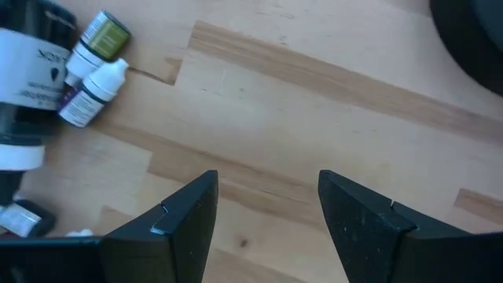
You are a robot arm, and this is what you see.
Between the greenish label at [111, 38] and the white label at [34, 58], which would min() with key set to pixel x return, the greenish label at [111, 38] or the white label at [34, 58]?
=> the white label
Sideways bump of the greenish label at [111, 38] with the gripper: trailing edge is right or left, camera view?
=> right
